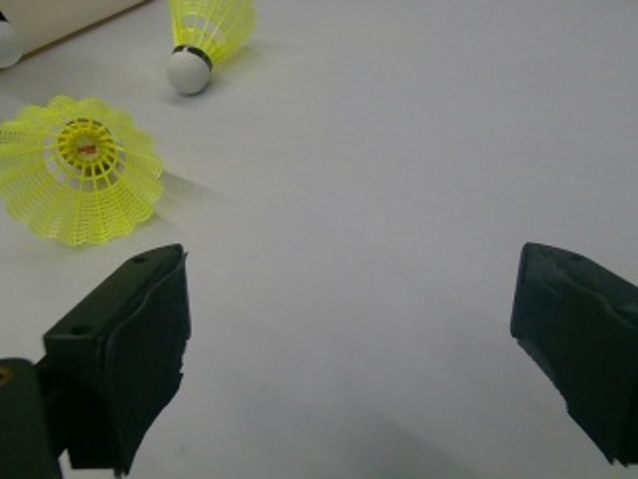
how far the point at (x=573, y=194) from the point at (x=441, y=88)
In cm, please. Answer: 11 centimetres.
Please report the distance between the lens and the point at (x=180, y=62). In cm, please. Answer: 27 centimetres.
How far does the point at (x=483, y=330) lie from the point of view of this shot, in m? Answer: 0.15 metres.
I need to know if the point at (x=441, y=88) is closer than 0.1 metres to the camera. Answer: No.
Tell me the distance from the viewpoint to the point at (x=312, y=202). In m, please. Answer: 0.20 metres.
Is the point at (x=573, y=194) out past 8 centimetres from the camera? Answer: Yes.
